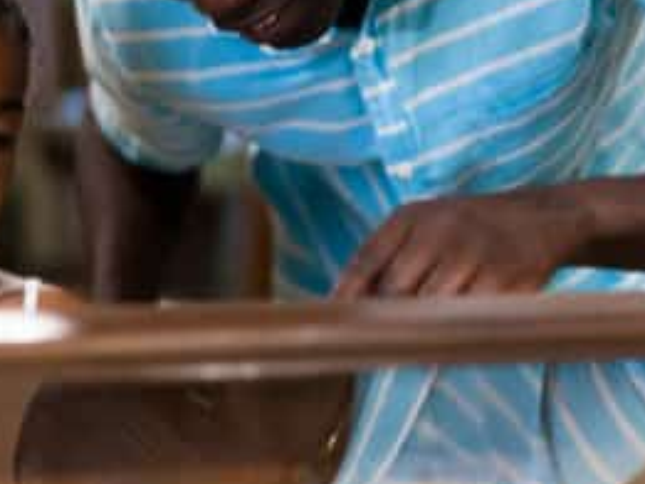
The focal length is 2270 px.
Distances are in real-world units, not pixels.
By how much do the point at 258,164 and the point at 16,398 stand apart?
3.26 feet

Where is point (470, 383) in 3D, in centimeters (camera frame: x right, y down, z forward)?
(7, 7, 113)

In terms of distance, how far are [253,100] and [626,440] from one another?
0.61m

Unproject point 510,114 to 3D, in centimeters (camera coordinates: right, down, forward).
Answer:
(14, -9, 167)

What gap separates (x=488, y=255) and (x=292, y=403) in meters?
0.22

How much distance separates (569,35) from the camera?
5.38ft

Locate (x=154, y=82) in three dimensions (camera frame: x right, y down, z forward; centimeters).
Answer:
(-13, -13, 181)

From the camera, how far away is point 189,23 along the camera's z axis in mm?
1746

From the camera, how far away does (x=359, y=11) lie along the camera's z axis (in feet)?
5.42

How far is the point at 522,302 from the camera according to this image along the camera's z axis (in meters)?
1.16

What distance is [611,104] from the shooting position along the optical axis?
1828mm

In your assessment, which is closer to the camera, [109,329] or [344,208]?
[109,329]

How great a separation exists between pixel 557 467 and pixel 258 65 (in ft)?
2.03

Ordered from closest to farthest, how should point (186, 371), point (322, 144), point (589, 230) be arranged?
point (186, 371), point (589, 230), point (322, 144)

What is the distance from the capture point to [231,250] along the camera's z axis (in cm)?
674

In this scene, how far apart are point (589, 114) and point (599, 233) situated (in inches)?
18.2

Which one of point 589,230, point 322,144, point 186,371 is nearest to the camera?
point 186,371

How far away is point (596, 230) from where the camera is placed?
1.35 metres

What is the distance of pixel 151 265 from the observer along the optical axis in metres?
1.99

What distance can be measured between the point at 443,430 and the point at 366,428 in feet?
0.19

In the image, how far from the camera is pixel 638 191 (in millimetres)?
1376
